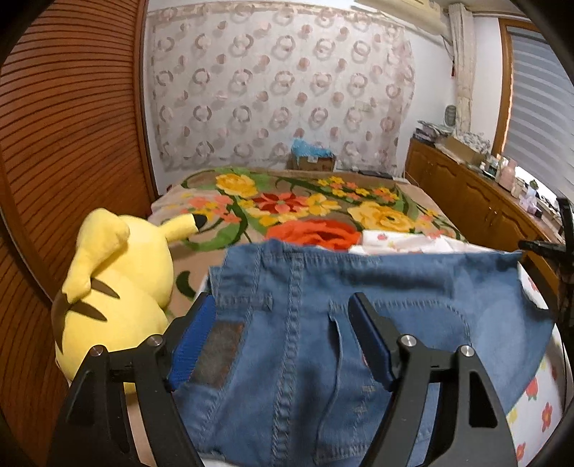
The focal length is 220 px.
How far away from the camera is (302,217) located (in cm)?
83.0

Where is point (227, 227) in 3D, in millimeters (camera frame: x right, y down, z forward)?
(-183, -50, 735)

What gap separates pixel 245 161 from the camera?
1727 millimetres

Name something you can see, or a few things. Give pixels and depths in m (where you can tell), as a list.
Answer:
- yellow plush toy (118,287): 0.294 m
- blue jeans (323,323)
- slatted wooden wall (65,144)

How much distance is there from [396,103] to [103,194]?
82.74 inches

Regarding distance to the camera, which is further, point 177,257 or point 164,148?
point 164,148

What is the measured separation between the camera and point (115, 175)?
1.855 feet

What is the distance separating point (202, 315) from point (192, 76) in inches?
71.80

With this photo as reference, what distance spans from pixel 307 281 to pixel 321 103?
5.729 feet

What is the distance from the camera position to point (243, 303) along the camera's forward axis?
0.204 metres

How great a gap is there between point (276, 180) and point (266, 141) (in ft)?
2.537

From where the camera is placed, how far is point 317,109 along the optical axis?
152.5 cm

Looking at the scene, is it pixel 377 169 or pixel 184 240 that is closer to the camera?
pixel 184 240

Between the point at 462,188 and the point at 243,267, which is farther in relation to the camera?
the point at 462,188

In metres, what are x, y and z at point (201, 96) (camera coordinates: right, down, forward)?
(-0.613, -1.118, 1.340)

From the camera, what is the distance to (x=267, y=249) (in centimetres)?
23.2

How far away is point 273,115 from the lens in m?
1.530

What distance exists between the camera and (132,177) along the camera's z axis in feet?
2.210
